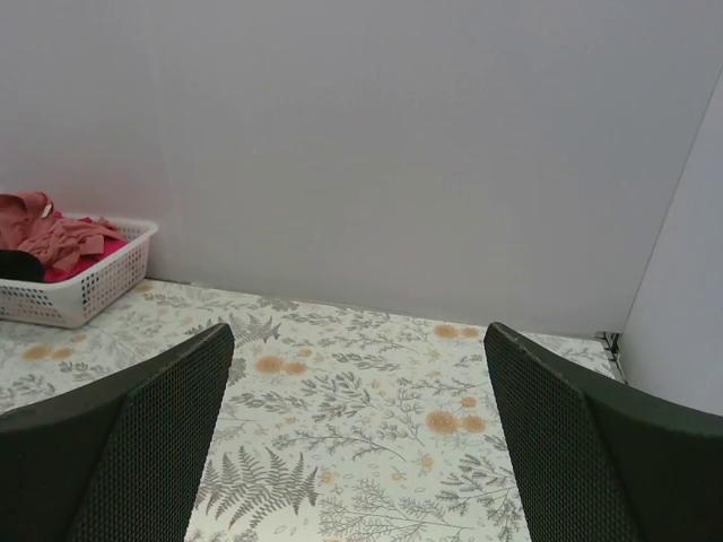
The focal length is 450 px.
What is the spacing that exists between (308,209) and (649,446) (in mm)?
723

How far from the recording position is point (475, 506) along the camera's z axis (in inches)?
18.27

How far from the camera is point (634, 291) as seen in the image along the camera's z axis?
706mm

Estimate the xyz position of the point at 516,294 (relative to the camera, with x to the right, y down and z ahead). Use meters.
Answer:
(0.262, 0.030, 0.751)

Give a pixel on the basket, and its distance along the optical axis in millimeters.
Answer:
(79,288), 674 millimeters

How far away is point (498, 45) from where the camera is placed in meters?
0.585

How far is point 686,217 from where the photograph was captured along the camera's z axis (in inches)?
22.82

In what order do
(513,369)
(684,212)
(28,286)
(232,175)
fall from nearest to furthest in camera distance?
(513,369)
(684,212)
(28,286)
(232,175)

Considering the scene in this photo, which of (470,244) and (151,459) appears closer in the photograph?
(151,459)

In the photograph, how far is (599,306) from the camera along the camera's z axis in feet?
2.398

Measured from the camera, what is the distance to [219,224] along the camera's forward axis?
2.686ft

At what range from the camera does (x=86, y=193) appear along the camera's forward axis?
0.856 meters

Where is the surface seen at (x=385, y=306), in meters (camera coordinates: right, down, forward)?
(0.044, 0.056, 0.819)

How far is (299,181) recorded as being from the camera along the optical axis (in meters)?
0.741

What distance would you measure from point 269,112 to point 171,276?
410 millimetres

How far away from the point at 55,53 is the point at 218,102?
0.295 m

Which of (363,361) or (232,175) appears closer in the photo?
(363,361)

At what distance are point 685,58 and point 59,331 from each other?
0.982 metres
